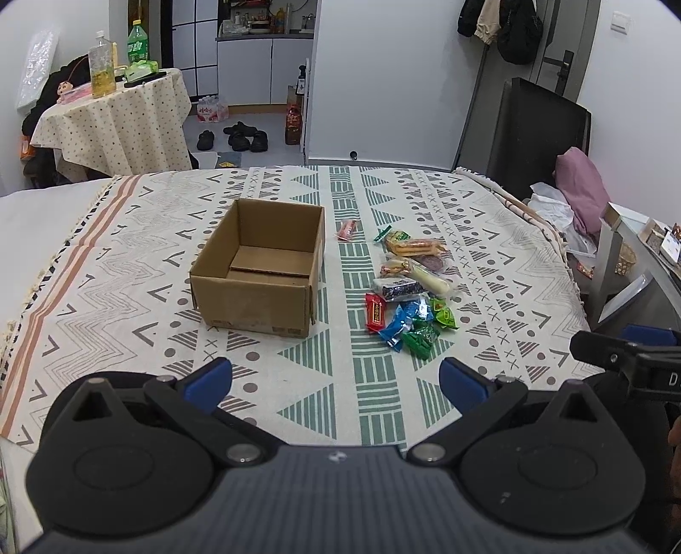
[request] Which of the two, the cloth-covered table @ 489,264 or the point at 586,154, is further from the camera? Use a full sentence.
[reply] Of the cloth-covered table @ 489,264 and the point at 586,154, the one with the larger depth is the point at 586,154.
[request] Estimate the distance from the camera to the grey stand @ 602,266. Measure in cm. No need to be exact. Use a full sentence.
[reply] The grey stand @ 602,266 lies at roughly 50 centimetres from the camera.
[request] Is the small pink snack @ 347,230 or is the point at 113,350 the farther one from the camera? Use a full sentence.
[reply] Between the small pink snack @ 347,230 and the point at 113,350, the one lying at greater depth is the small pink snack @ 347,230.
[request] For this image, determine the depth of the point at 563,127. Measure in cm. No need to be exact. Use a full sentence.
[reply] The estimated depth of the point at 563,127 from the camera is 74 centimetres.
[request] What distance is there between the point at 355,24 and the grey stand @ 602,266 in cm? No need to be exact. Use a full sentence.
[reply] The vector from the point at 355,24 to the grey stand @ 602,266 has a length of 150 centimetres.
